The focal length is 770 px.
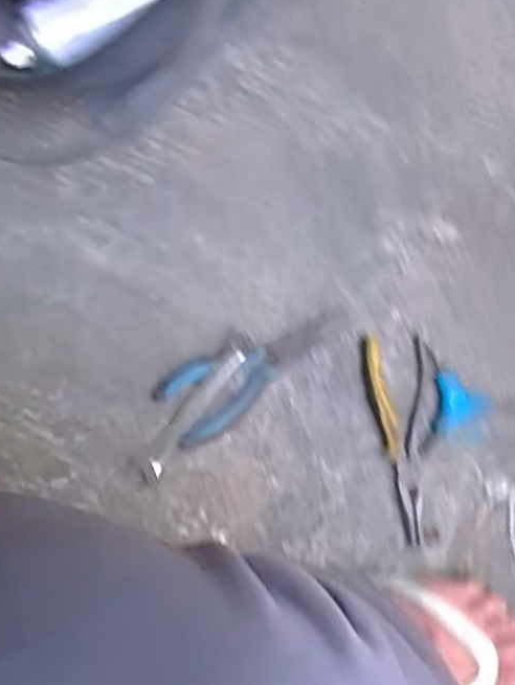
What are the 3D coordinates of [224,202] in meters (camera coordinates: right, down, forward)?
(-0.031, -0.136, 0.749)

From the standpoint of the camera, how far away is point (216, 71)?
783 mm

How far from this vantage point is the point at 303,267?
29.07 inches

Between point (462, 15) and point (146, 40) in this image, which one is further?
point (462, 15)

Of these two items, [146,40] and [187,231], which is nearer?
[146,40]

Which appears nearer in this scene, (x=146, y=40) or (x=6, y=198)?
(x=146, y=40)

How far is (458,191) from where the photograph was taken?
2.401 ft

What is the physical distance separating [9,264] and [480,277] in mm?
463

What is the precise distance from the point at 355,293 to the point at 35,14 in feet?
1.214

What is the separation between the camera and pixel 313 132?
2.456ft

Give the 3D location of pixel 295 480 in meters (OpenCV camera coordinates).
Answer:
(0.036, 0.126, 0.711)

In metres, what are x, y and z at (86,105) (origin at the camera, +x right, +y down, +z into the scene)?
(-0.154, -0.217, 0.715)

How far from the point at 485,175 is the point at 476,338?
6.44 inches

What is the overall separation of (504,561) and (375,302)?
257 millimetres

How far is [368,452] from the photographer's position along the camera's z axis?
70.0 centimetres

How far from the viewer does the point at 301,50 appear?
2.570ft

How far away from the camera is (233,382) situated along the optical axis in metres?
0.743

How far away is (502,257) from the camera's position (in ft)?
2.368

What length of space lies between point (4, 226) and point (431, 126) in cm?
43.1

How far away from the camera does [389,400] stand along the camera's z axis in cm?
70.4

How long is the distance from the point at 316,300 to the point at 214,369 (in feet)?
0.389
